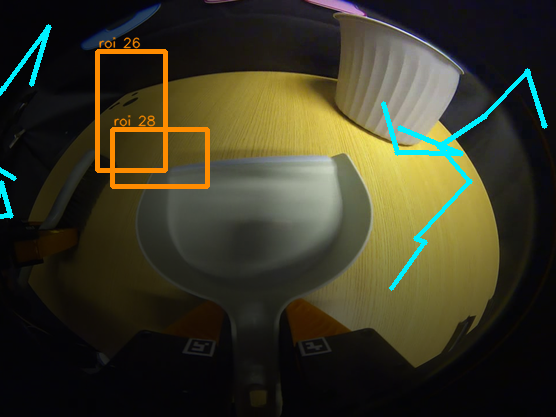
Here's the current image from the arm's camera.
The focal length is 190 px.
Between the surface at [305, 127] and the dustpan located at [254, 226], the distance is 18.1 cm.
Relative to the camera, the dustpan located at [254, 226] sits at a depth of 16.2 cm.
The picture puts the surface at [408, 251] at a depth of 16.5 cm.
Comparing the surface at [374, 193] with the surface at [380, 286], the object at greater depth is the surface at [374, 193].
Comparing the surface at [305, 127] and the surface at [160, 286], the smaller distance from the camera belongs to the surface at [160, 286].
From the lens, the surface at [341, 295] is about 14.6 cm away.
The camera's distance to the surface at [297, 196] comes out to 17.3 cm.
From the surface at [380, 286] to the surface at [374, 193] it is 11.7 cm.
